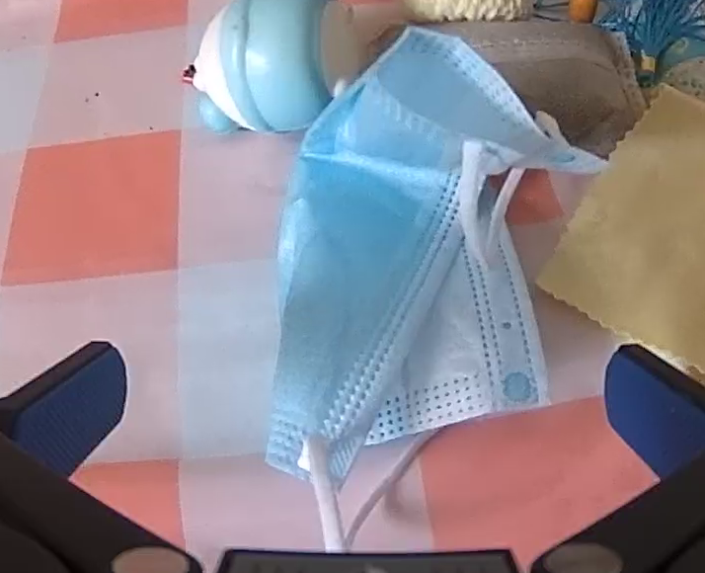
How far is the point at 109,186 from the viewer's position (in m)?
0.222

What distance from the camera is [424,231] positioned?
0.187 metres

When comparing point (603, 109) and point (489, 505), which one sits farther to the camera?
point (603, 109)

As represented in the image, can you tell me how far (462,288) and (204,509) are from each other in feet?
0.268

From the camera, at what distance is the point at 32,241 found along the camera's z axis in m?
0.209

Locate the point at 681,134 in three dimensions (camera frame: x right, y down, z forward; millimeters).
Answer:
(96, -42, 197)

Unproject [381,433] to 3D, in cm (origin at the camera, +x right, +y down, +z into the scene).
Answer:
(0.6, 3.4, 16.6)

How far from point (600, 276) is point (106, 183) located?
15.1 centimetres

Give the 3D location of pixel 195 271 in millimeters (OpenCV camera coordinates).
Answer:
(-44, -4, 203)

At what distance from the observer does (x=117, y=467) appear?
6.69 inches

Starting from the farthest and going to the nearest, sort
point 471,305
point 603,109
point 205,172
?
point 205,172 → point 603,109 → point 471,305

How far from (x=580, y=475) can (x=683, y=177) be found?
0.304 ft

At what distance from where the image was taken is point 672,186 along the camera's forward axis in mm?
196

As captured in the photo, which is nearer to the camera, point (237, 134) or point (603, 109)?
point (603, 109)

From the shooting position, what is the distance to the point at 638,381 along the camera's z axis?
0.123 meters

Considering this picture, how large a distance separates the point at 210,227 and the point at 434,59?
0.335 feet

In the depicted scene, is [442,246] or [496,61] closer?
[442,246]

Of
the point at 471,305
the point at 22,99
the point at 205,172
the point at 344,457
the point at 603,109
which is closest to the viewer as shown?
the point at 344,457

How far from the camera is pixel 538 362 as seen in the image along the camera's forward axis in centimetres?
16.8

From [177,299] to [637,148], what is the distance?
13.6 centimetres

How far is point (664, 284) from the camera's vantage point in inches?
7.34

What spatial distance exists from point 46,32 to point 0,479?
24.0cm

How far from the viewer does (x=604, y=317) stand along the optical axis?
0.608ft
